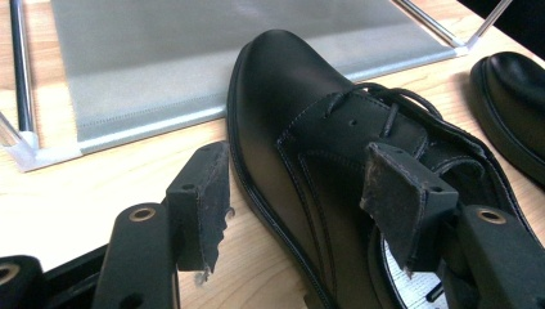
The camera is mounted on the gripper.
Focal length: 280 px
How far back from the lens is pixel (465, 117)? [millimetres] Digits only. 293
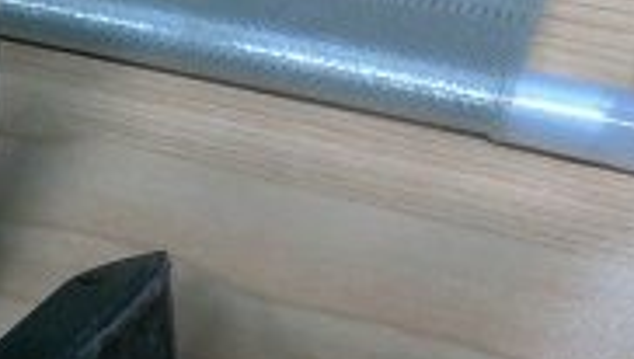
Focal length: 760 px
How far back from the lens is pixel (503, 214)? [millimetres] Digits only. 119
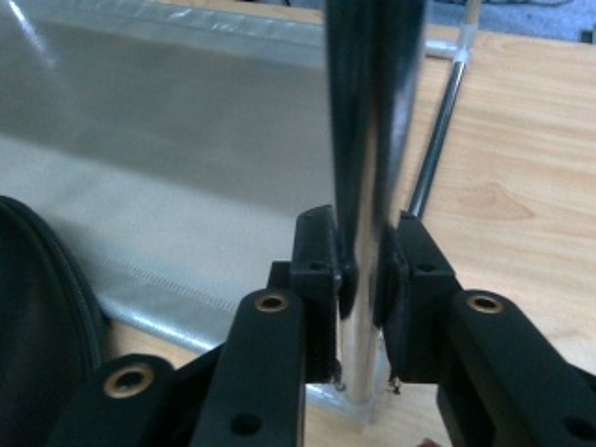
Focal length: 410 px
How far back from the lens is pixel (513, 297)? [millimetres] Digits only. 185
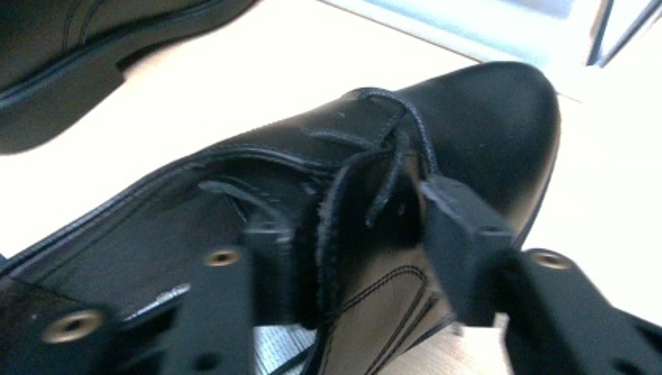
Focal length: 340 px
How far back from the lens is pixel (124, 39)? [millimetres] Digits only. 221
